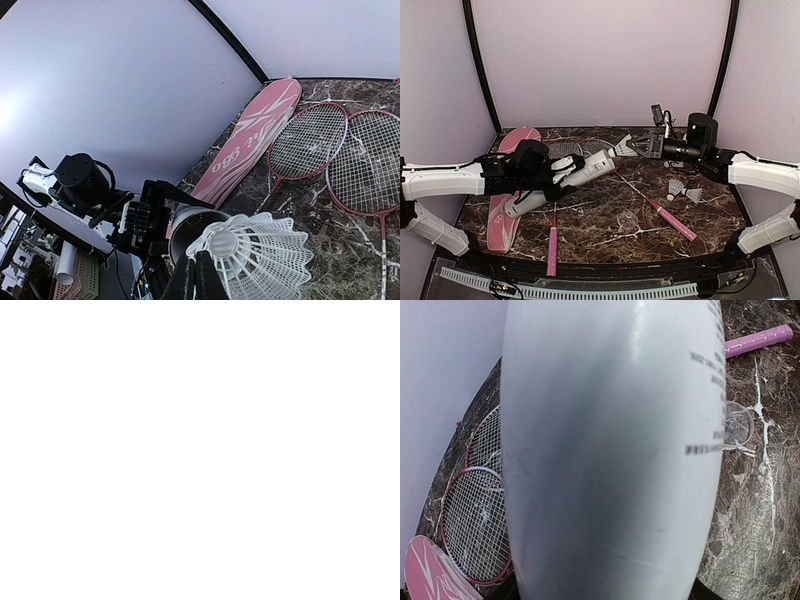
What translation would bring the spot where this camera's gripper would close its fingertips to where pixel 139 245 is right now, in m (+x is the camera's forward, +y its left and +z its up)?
(0.179, 0.076, -0.080)

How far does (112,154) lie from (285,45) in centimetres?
68.8

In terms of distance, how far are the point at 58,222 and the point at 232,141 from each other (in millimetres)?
719

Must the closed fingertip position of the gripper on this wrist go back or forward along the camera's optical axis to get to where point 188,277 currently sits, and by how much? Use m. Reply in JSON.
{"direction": "back", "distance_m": 0.024}

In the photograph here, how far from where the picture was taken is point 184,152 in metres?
0.804

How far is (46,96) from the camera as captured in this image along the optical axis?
0.585m

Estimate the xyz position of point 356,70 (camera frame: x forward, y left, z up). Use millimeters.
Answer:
(443, -442, 218)

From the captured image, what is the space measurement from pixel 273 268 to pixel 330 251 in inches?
10.38

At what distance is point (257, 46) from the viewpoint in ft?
2.327

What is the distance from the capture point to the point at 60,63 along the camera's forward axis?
0.578m

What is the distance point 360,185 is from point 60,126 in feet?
2.700

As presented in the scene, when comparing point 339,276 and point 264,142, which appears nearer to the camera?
point 339,276

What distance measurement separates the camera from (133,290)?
0.529 metres

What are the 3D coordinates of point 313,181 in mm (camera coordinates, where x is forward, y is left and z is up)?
(383, -239, -61)

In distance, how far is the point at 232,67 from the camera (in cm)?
80.4

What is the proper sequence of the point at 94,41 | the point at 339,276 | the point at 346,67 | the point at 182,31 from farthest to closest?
the point at 182,31 > the point at 94,41 > the point at 346,67 > the point at 339,276

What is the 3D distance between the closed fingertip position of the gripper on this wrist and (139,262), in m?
0.627

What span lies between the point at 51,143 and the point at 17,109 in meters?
0.179

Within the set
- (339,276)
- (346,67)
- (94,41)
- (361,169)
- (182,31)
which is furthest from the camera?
(182,31)

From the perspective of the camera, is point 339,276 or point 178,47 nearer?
point 339,276

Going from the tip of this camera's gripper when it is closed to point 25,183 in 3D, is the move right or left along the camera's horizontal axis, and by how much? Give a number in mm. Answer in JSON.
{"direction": "left", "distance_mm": 416}

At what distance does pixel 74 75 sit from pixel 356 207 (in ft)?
2.685

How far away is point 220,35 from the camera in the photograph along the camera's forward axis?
29.80 inches

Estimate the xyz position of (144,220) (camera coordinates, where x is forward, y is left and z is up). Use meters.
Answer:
(0.203, 0.050, -0.071)

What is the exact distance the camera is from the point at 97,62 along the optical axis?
62.5 centimetres

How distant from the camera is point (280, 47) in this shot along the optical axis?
620 millimetres
